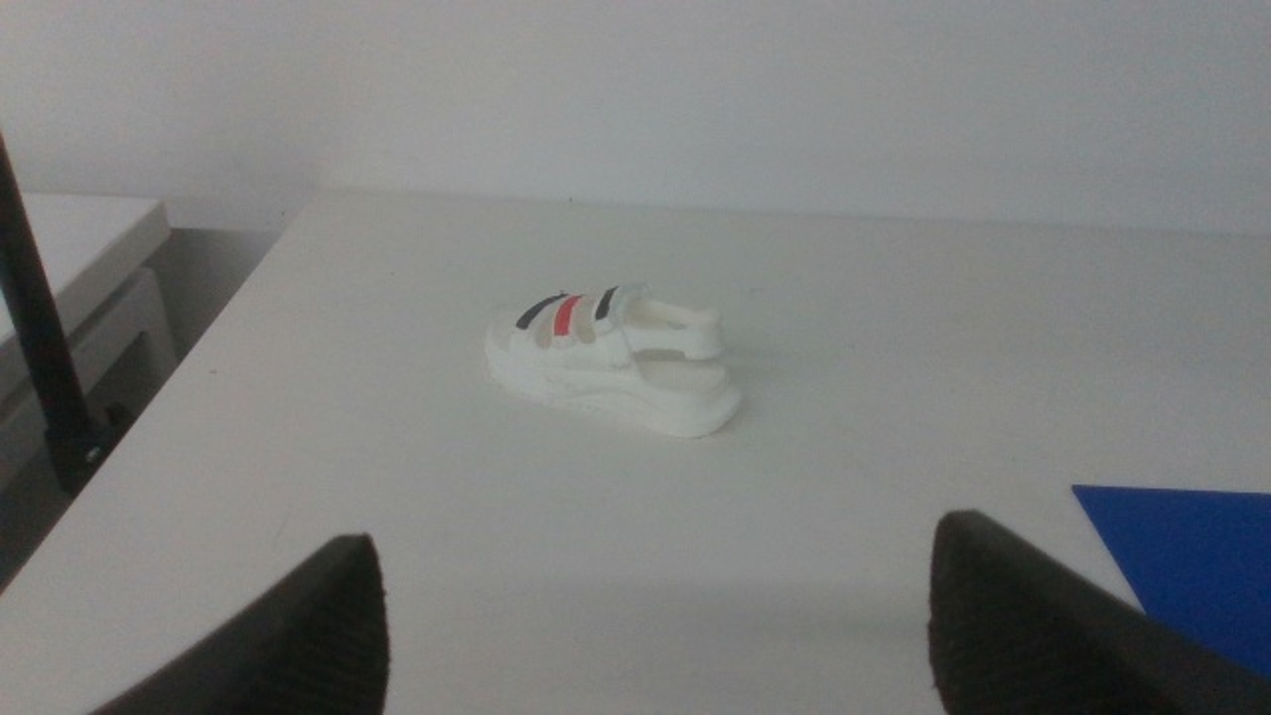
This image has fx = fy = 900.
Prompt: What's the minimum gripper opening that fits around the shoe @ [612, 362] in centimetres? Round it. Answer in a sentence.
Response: I'd put it at 6 cm.

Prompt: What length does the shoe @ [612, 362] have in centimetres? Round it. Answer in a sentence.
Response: I'd put the shoe @ [612, 362] at 11 cm.

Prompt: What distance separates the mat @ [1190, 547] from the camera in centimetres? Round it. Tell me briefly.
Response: Looks like 35 cm.

